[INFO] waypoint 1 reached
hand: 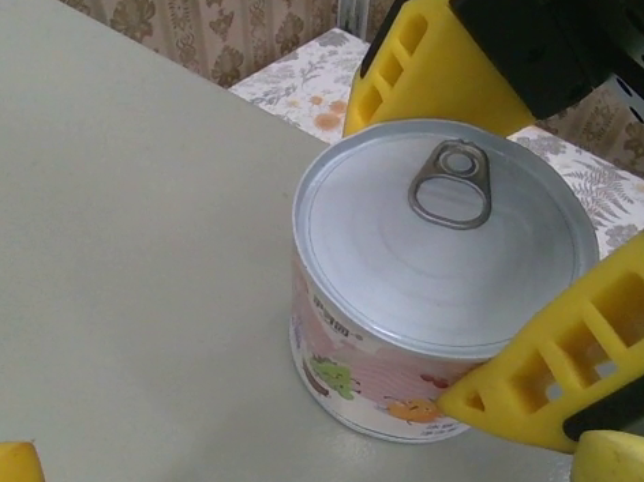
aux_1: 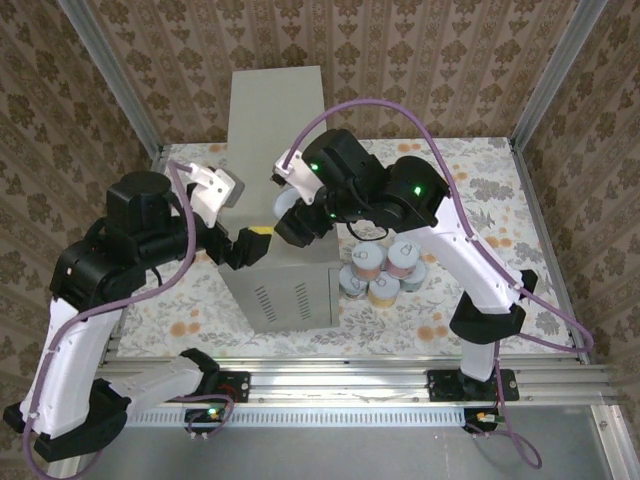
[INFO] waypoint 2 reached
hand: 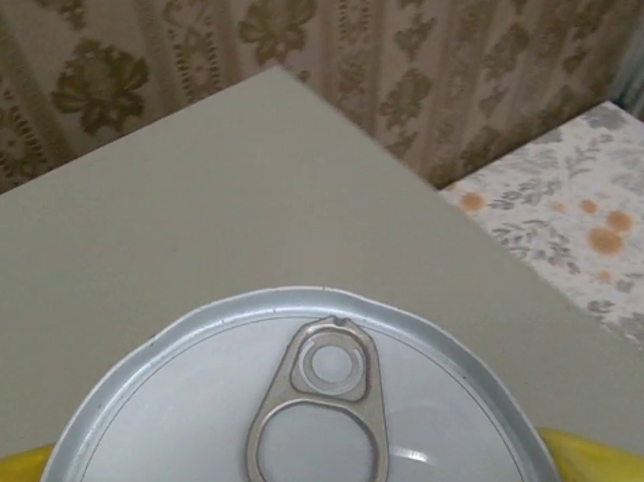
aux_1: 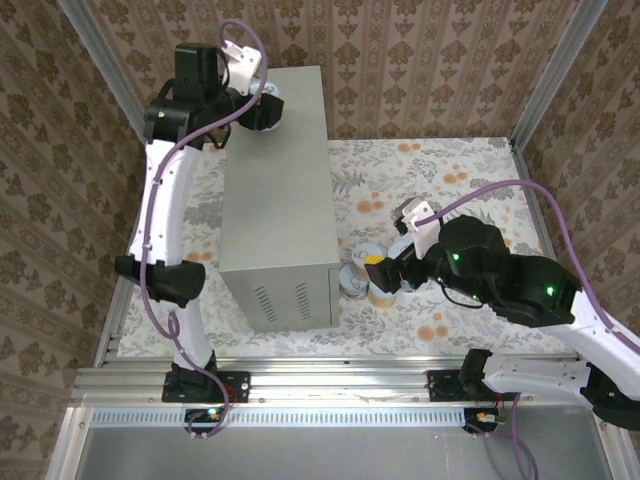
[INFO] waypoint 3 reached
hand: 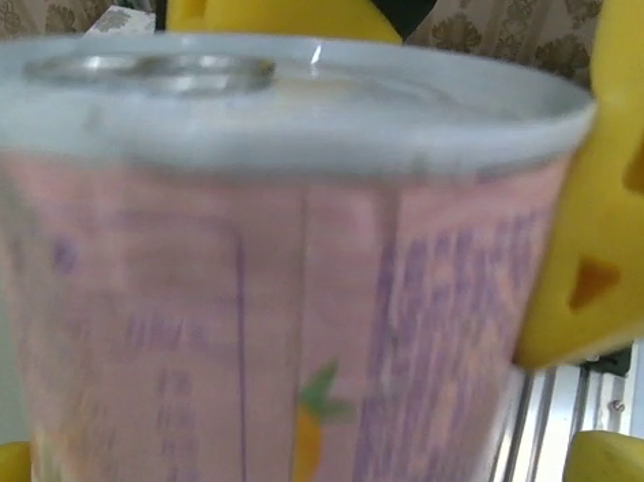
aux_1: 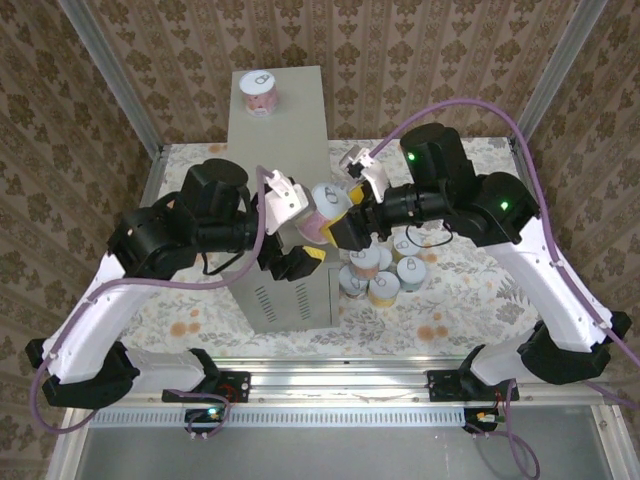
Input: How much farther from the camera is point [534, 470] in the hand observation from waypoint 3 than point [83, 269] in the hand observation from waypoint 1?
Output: 26.1 centimeters
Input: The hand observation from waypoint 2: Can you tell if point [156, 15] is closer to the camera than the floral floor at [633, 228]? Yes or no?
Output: yes
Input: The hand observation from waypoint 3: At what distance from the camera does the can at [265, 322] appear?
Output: 4.9 centimeters
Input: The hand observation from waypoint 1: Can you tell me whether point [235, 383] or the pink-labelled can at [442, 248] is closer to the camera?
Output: the pink-labelled can at [442, 248]
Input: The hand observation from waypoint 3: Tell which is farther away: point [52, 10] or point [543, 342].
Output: point [52, 10]
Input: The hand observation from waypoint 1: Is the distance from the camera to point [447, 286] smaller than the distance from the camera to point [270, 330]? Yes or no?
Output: yes
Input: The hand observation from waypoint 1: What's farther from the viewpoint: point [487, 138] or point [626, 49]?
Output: point [487, 138]
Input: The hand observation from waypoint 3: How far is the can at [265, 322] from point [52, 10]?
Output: 89.2 centimeters
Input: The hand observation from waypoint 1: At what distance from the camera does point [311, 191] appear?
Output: 13.9 centimeters
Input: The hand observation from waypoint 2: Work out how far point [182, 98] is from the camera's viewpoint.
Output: 40.7 centimeters
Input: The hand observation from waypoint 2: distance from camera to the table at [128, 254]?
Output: 20.3 centimeters
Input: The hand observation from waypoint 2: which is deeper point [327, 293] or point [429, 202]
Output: point [429, 202]
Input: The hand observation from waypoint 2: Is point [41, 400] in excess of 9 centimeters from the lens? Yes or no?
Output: yes
